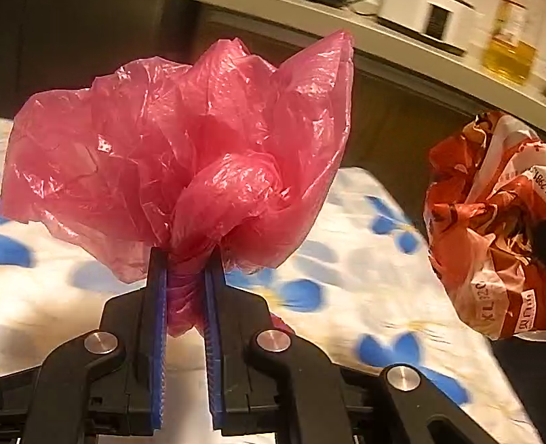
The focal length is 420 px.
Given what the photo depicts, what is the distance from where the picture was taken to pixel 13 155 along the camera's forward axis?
0.110 metres

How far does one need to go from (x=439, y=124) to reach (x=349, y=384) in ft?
2.710

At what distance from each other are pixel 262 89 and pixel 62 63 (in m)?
0.854

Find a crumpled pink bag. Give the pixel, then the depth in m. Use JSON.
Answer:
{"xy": [188, 157], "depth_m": 0.104}

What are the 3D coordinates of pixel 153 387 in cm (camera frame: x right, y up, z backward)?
(-2.0, -3.1, -7.1)

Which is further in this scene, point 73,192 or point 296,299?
point 296,299

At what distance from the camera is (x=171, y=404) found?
0.659ft

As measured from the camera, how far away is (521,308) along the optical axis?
0.146 m

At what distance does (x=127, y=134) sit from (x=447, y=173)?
143 millimetres

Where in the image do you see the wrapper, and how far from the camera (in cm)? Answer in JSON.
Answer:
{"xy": [500, 231], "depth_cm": 15.6}

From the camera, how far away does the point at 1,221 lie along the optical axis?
9.97 inches

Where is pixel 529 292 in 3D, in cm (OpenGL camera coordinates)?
(10.5, -3.1, -14.5)

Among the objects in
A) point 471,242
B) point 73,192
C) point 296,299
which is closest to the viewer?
point 73,192

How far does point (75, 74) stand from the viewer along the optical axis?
77.7cm

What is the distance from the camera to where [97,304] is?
0.766 ft

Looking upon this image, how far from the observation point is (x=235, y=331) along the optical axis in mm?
86

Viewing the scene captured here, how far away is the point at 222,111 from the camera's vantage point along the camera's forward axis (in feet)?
0.328

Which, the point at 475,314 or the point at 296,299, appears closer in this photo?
the point at 475,314

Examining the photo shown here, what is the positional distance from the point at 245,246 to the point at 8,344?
0.164 metres
